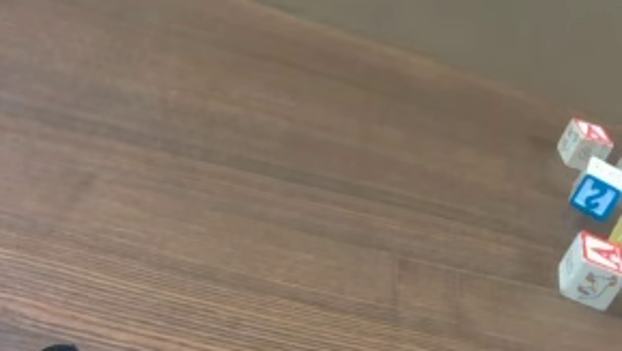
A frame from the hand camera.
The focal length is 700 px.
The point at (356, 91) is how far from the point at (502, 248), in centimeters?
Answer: 17.3 centimeters.
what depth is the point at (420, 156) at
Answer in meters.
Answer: 0.479 meters.
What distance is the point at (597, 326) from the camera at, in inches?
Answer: 15.2 inches.
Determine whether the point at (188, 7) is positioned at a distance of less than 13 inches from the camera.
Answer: No.
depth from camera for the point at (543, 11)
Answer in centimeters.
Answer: 58.9 centimeters.
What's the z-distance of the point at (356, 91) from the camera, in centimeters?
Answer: 52.7 centimeters.
